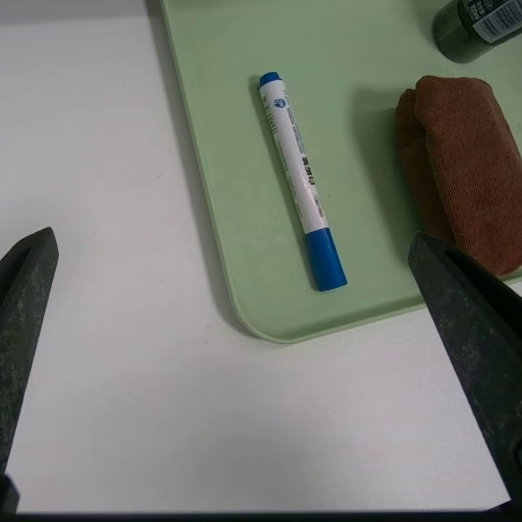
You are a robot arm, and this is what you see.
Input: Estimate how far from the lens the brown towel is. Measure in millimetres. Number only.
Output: 283
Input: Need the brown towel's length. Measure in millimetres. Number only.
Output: 131
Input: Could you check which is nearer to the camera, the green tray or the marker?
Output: marker
